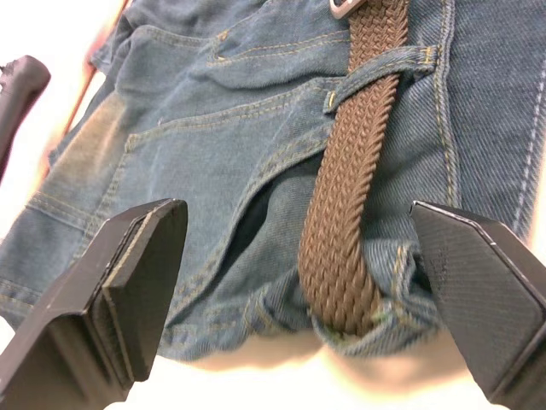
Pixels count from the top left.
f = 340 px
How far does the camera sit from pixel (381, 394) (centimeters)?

10.8

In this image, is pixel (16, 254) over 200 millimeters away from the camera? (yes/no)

yes

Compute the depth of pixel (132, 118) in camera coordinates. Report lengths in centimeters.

31.6

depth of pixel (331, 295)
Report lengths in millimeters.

117

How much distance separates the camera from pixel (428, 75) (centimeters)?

13.3

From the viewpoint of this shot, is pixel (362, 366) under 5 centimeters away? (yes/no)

no

